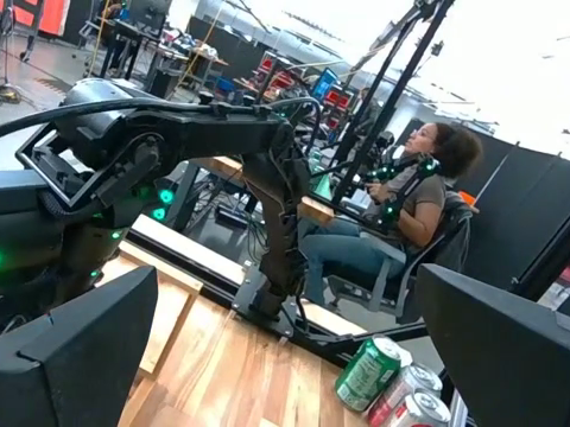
Input: Does the seated person seen at x=407, y=225 appear closer to the camera than the spot at pixel x=563, y=36 in this picture? True or false?
Output: true
Input: How much distance separates the camera from the spot at pixel x=115, y=300? Tell me briefly.
Output: About 0.08 meters.
Input: Based on this photo, what's the distance between the spot at pixel x=130, y=67 and the seated person seen at x=407, y=225? Tell me briefly.
Output: They're about 4.70 meters apart.
Input: distance the spot at pixel x=115, y=300 and the spot at pixel x=71, y=39
Tell me briefly.
Output: Straight line: 6.52 meters.
Input: Depth of the spot at pixel x=187, y=288 from the viewer? Tell me briefly.
Output: Estimated at 0.44 meters.
